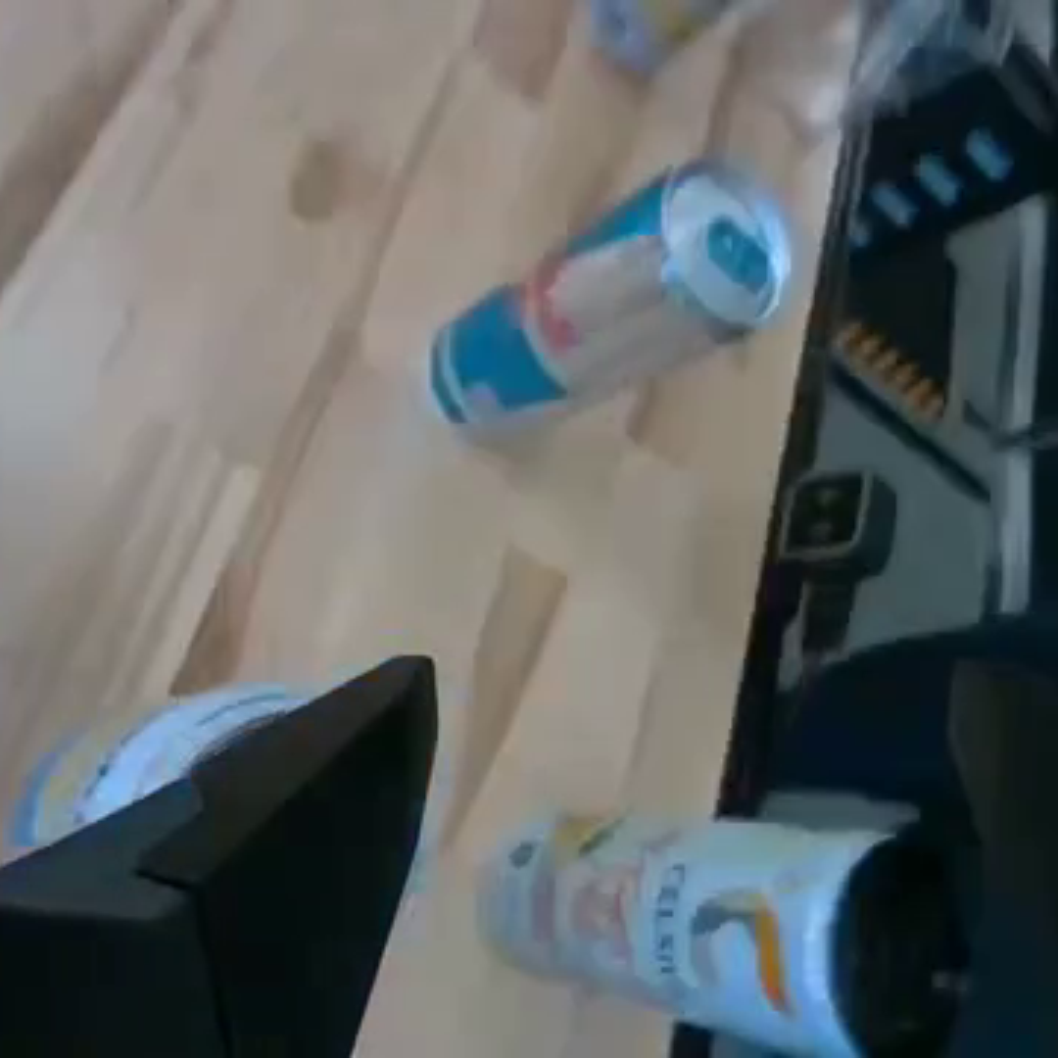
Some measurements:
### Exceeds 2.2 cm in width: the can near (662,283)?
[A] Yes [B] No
[A]

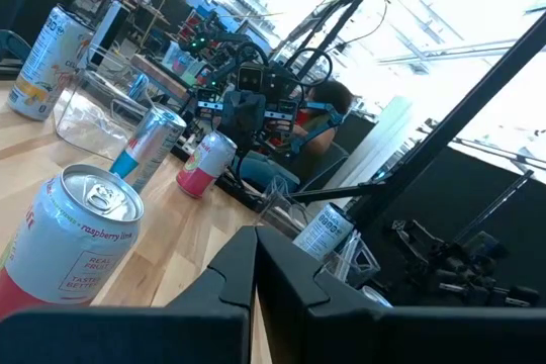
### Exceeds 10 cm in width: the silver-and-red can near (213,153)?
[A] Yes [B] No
[B]

